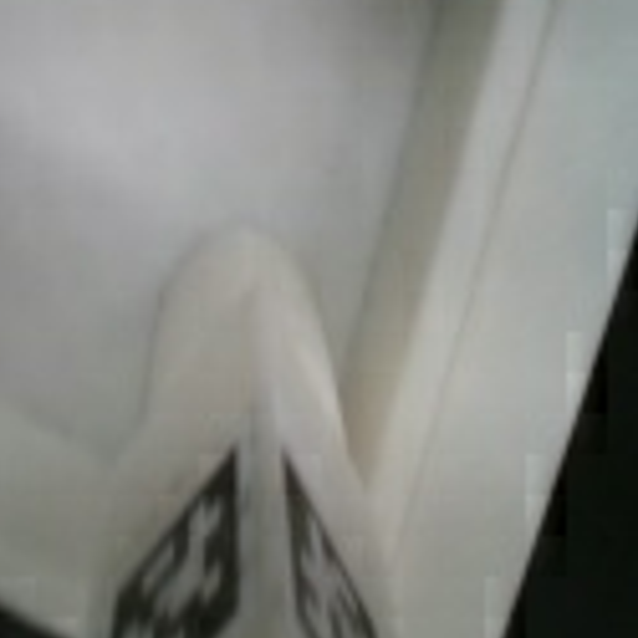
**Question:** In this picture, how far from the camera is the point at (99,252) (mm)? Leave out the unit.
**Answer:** 146

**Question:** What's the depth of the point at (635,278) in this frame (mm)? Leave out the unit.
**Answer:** 161

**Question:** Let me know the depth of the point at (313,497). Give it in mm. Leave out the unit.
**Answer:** 102

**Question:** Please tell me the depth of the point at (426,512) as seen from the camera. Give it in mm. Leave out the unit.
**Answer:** 135

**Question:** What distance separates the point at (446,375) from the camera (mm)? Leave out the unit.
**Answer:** 130

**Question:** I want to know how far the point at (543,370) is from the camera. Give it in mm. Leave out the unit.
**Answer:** 131

